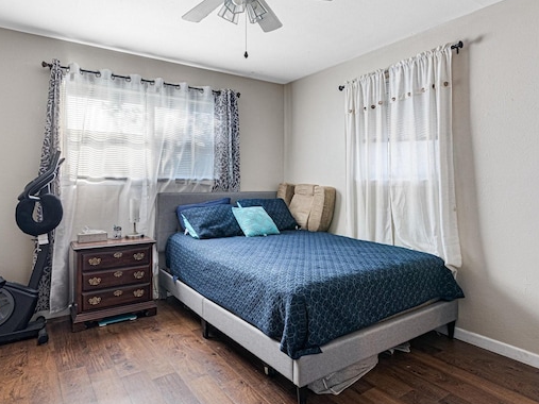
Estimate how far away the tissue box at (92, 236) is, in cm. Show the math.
Edge pixels: (77, 238), (107, 234)
Real size ~ 28.0 cm
Apparent size = sqrt((107 - 77)**2 + (238 - 234)**2) = 30 px
Focal length ~ 350 px
Depth = focal length * real size / apparent size = 350 * 28.0 / 30 = 326.7 cm
